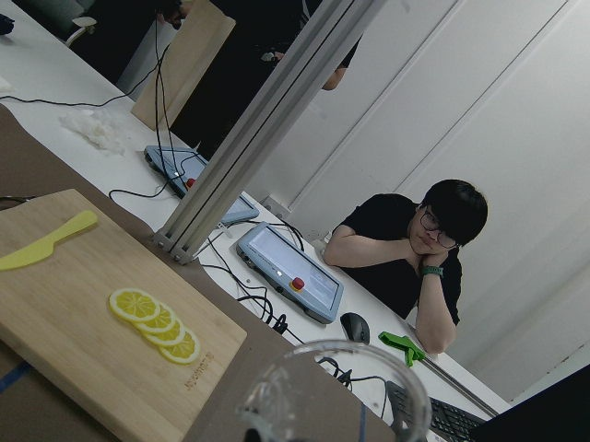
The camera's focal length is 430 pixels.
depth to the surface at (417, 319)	1323 mm.
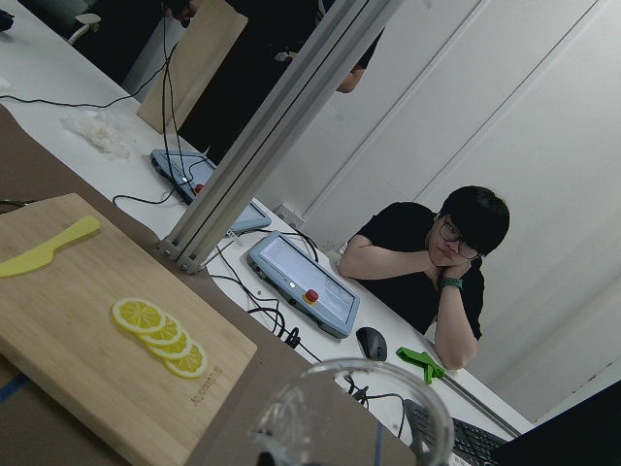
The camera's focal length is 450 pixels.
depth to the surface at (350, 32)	530 mm.
